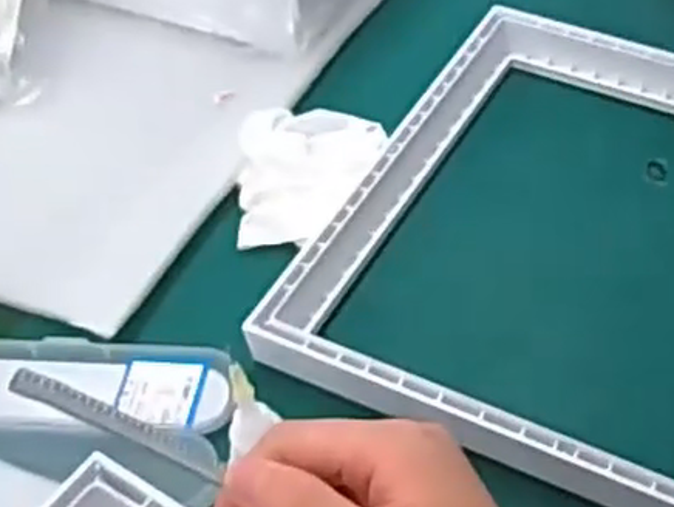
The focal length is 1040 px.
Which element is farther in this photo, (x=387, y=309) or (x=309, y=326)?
(x=387, y=309)

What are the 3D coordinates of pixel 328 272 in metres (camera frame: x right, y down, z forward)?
(-0.003, 0.010, 0.529)

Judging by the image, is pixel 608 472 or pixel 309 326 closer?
pixel 608 472

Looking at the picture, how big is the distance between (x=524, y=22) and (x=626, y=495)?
1.017 ft

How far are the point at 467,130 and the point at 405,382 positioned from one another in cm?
18.7

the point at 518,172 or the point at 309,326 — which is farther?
the point at 518,172

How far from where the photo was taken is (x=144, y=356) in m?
0.528

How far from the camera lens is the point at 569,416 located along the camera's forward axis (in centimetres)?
58.8

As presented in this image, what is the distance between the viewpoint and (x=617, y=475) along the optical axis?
42.4 cm

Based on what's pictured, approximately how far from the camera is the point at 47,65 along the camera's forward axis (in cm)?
68.9

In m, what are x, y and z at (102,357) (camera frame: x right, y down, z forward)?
(-0.112, 0.051, 0.527)

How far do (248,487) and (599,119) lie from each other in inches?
13.79

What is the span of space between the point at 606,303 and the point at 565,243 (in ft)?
0.142

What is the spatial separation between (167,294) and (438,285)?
148 millimetres

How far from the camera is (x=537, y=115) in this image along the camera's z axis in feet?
1.975

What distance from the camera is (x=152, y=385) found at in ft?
1.690

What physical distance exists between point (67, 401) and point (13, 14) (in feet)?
1.396

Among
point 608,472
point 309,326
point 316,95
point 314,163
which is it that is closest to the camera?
point 608,472

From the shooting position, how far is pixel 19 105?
2.220 ft

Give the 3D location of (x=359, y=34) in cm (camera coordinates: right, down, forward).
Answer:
(1.6, -14.0, 68.0)

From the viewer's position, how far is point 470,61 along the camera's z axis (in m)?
0.605

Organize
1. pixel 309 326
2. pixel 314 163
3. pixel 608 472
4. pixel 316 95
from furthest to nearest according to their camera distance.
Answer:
pixel 316 95 → pixel 314 163 → pixel 309 326 → pixel 608 472

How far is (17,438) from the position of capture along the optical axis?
51.0 cm
